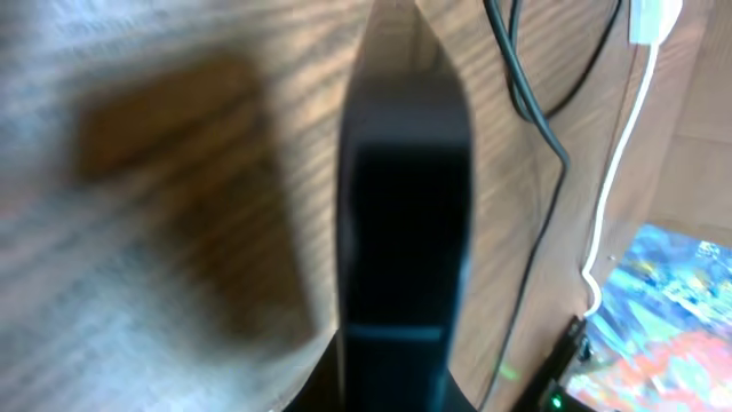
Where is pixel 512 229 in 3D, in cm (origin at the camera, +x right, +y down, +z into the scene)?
(11.4, 1.8, 29.1)

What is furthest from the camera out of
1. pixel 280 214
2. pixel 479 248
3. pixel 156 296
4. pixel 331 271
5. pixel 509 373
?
pixel 509 373

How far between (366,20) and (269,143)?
58mm

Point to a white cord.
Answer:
(618, 150)

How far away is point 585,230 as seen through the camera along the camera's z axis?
1.477 feet

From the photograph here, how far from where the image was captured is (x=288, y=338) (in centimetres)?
15.7

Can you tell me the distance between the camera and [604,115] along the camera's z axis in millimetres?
362

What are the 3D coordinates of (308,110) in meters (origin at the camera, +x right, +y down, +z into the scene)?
(-0.021, -0.034, 0.130)

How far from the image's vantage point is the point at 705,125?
2.221 ft

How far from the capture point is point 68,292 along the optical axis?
96 mm

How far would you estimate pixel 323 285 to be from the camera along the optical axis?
0.162 metres

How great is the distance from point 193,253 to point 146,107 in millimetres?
46

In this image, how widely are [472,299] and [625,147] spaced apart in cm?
34.2

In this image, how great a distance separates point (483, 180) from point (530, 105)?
0.056m

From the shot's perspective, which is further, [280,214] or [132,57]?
[280,214]

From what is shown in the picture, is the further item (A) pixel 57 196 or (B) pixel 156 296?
(B) pixel 156 296

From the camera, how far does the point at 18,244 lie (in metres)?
0.087

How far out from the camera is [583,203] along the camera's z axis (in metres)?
0.408
